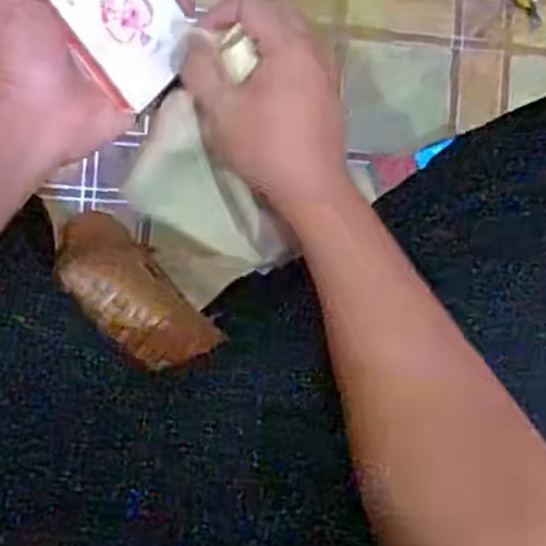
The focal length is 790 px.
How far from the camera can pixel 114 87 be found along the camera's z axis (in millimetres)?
443

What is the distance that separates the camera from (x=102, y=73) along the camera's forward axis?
43.7 centimetres

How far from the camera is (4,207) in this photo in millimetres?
409

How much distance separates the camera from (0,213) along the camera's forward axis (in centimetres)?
40.8

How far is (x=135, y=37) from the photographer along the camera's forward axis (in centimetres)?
44.3

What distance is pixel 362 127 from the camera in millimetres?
1062

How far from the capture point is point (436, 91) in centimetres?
107.6

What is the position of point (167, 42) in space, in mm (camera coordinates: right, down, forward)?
(-62, -135, 455)

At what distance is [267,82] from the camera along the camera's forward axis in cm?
42.7

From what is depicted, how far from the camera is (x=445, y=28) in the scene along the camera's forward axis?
3.492ft
